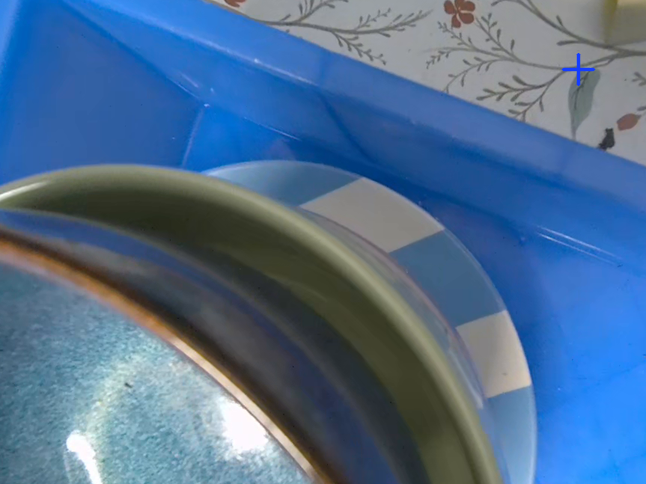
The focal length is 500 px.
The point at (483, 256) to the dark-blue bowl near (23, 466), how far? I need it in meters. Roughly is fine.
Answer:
0.17 m.
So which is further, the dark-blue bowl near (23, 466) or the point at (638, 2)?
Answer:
The point at (638, 2).
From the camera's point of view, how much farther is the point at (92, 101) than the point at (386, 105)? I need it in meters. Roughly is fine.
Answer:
0.07 m.
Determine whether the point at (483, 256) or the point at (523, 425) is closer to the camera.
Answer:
The point at (523, 425).
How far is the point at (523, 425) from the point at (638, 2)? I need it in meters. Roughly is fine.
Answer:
0.17 m.
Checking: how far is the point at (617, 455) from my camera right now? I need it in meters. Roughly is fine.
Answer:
0.20 m.
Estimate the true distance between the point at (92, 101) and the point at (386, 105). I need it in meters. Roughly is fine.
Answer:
0.12 m.
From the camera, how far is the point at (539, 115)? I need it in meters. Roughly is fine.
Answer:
0.23 m.
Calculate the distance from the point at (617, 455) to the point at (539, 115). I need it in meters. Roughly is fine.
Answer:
0.15 m.
